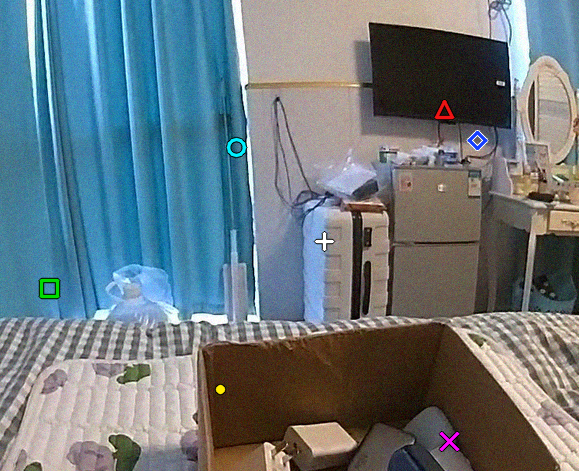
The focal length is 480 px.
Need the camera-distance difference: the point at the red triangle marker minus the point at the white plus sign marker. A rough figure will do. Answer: ~0.3 m
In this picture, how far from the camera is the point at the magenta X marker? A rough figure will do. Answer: ~0.4 m
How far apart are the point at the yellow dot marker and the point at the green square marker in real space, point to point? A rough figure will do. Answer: ~1.9 m
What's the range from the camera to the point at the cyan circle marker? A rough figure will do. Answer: ~2.2 m
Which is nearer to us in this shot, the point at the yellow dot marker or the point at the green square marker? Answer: the point at the yellow dot marker
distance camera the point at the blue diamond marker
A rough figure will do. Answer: ~2.2 m
